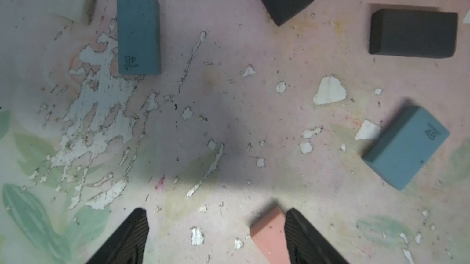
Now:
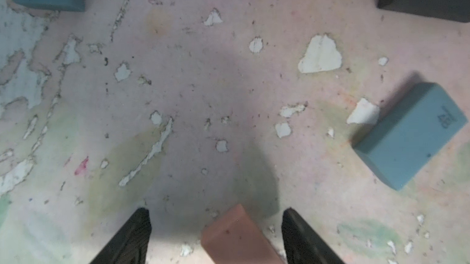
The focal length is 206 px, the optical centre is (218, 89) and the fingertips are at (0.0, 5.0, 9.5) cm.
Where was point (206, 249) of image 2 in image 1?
[255, 242]
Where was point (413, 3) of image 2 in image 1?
[395, 49]
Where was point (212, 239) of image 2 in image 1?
[259, 233]
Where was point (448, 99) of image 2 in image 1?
[431, 117]
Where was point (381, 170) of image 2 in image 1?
[385, 175]
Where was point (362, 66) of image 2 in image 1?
[362, 96]
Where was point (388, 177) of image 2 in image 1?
[391, 180]
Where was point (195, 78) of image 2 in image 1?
[238, 114]
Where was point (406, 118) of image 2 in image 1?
[400, 134]
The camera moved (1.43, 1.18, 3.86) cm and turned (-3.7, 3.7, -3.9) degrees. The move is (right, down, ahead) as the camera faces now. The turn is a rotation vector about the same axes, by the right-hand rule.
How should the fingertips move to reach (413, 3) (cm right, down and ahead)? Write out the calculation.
Match in image 1: (395, 49)
Lens distortion: small
With the camera's turn undone = (395, 49) rotated by (3.7, -3.7, 3.9) degrees = (378, 49)
Shift in y = 49 - 3 = 46 px
Pixels from centre = 49 - 89 = -40 px
Depth = (focal length × move down - pixels from centre × move ahead) / shift = (206 × 1.18 - (-40) × 3.86) / 46 = (243.08 - (-154.4)) / 46 = 397.48 / 46 = 8.6 cm
Right of the camera ≈ 8.2 cm
Down from the camera ≈ -3.4 cm
From the fingertips = (right, down, depth) - fingertips = (8.2, -3.4, 8.6) - (0.0, 5.0, 9.5) = (8.2, -8.4, -0.9) cm
Is that point where the fingertips would close? no
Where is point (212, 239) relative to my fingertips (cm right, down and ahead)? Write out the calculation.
Match in image 1: (259, 233)
Lens distortion: small
With the camera's turn undone = (259, 233) rotated by (3.7, -3.7, 3.9) degrees = (235, 215)
Shift in y = 215 - 239 = -24 px
Pixels from centre = 215 - 89 = 126 px
Depth = (focal length × move down - pixels from centre × move ahead) / shift = (206 × 1.18 - 126 × 3.86) / (-24) = (243.08 - 486.36) / (-24) = -243.28 / (-24) = 10.1 cm
Right of the camera ≈ -0.3 cm
Down from the camera ≈ 6.9 cm
From the fingertips = (right, down, depth) - fingertips = (-0.3, 6.9, 10.1) - (0.0, 5.0, 9.5) = (-0.3, 1.9, 0.6) cm
Is that point where the fingertips would close? no
